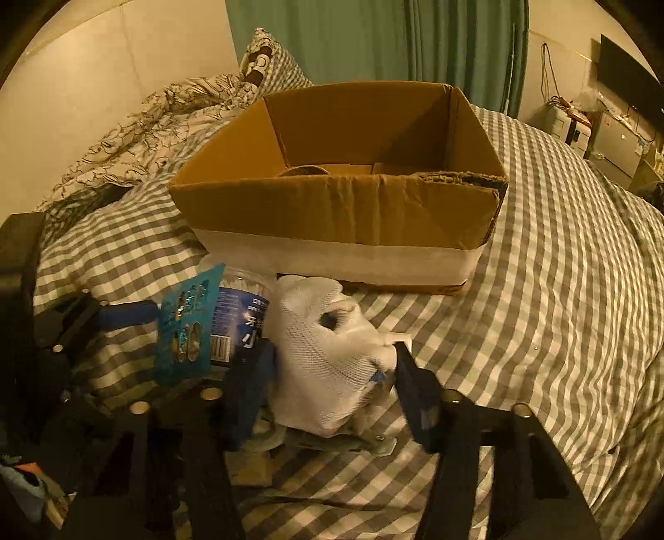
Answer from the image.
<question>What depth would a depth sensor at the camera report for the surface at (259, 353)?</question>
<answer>About 93 millimeters.</answer>
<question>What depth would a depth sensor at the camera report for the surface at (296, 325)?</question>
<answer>About 107 millimeters.</answer>
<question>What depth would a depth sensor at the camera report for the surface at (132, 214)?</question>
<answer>About 201 millimeters.</answer>
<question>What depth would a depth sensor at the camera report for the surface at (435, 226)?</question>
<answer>About 127 millimeters.</answer>
